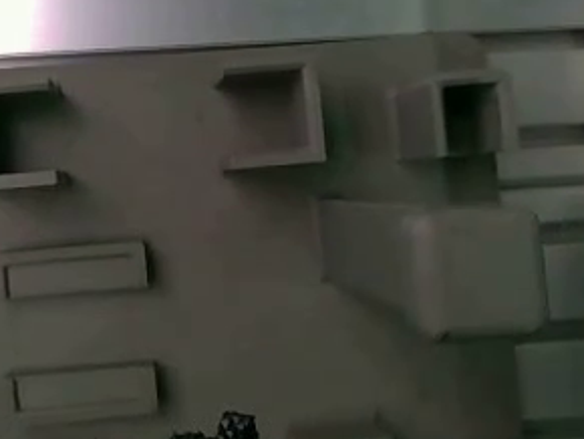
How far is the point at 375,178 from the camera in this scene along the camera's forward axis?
327 millimetres

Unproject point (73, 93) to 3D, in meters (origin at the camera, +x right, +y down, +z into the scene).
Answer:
(-0.086, -0.049, 0.303)

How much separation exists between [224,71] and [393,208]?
0.091m

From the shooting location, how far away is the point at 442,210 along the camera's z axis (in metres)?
0.189

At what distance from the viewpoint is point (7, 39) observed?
30.2cm

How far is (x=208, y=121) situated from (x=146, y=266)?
6.2cm

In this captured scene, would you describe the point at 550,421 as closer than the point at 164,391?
No

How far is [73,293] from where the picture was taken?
303mm

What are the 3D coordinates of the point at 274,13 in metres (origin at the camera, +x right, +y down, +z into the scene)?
(-0.007, -0.084, 0.322)

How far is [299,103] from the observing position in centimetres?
29.2

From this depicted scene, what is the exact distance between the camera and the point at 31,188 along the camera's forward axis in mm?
272

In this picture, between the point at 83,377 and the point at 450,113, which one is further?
the point at 450,113

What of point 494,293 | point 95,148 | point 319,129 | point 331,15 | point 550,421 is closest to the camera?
point 494,293

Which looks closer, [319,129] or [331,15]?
[319,129]

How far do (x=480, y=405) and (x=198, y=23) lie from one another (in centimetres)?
19.0

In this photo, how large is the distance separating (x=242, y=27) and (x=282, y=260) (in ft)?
0.312

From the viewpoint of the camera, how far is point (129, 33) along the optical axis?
311 millimetres

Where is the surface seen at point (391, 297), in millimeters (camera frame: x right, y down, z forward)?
(25, 20, 214)

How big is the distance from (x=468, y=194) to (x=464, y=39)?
63 mm

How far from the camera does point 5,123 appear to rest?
297 millimetres

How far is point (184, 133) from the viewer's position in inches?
12.23

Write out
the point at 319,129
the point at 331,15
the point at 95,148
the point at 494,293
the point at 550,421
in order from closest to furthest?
1. the point at 494,293
2. the point at 319,129
3. the point at 95,148
4. the point at 331,15
5. the point at 550,421

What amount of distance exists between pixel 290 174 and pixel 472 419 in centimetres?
12.1
